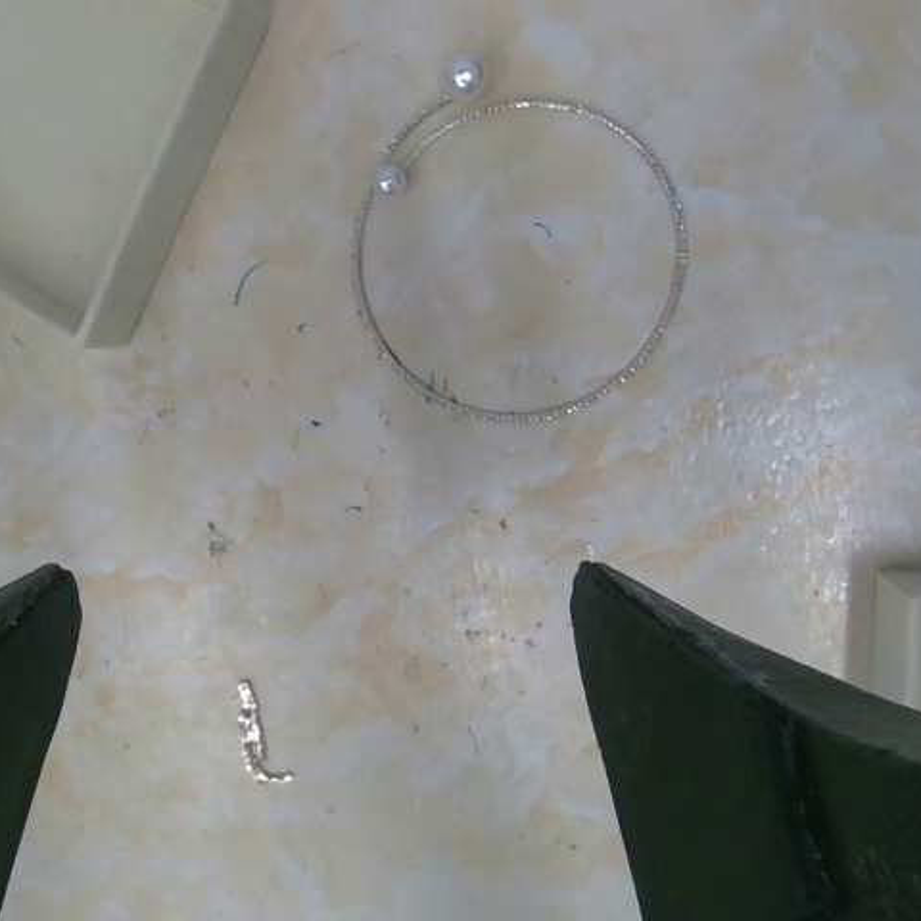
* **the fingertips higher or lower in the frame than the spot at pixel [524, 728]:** Higher
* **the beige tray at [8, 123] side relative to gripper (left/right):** Left
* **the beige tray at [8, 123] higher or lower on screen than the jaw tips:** Higher
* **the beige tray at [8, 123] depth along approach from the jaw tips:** 235 mm
